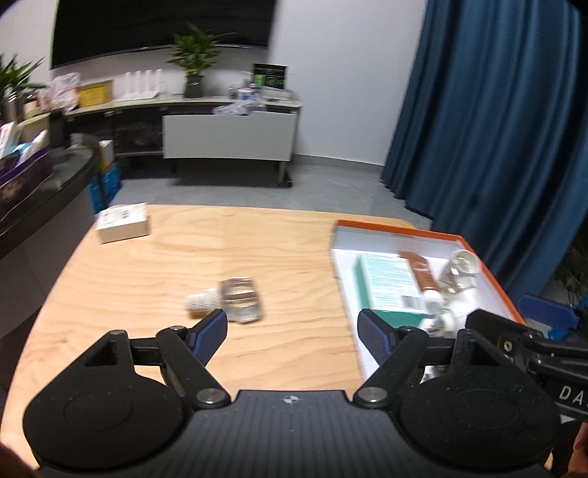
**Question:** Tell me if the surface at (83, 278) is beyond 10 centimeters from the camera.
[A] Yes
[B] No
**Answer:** [A] Yes

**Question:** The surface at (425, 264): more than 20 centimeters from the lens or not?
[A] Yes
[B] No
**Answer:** [A] Yes

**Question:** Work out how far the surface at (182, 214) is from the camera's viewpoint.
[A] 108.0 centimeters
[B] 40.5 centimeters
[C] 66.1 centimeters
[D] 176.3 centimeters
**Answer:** [B] 40.5 centimeters

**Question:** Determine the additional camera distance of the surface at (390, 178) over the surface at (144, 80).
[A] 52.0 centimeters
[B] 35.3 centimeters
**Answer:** [A] 52.0 centimeters

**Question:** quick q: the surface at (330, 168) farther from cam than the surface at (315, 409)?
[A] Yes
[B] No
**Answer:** [A] Yes

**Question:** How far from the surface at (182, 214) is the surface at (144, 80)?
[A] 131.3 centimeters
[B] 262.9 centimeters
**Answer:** [A] 131.3 centimeters

